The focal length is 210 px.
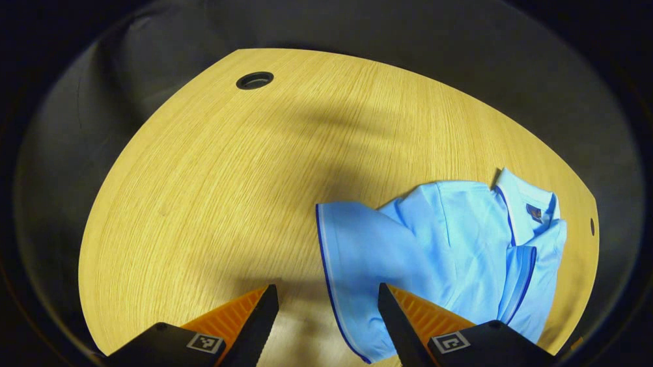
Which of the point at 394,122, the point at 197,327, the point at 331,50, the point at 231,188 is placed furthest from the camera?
the point at 331,50

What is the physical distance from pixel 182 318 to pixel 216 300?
0.052m

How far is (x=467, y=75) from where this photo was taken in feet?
0.819

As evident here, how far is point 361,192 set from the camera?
0.621 feet

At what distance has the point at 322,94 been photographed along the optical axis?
25.7 cm

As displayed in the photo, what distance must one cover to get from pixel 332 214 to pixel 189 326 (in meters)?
0.143

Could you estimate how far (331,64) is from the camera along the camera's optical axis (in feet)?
0.987

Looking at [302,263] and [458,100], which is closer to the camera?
[302,263]

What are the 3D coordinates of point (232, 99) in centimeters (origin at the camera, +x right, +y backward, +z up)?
(-13.3, -25.5, 14.1)

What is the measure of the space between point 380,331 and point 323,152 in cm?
19.5

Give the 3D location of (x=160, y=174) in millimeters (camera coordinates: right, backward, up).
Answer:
(-201, -194, 21)

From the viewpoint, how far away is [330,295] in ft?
0.459

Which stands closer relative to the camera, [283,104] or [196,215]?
[196,215]

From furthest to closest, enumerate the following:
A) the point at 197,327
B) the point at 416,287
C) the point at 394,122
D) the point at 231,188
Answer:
the point at 394,122, the point at 231,188, the point at 416,287, the point at 197,327

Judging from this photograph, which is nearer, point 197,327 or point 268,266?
point 197,327

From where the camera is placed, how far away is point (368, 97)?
0.259 m

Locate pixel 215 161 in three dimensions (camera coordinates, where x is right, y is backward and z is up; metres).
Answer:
(-0.119, -0.202, 0.030)

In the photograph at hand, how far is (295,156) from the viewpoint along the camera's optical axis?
0.675 feet

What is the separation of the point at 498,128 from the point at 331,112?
0.295m

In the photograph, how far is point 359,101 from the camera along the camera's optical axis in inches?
9.95

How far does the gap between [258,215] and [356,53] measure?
344 mm

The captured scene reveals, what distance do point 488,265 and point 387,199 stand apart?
0.454 ft

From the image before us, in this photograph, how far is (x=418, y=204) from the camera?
178 millimetres
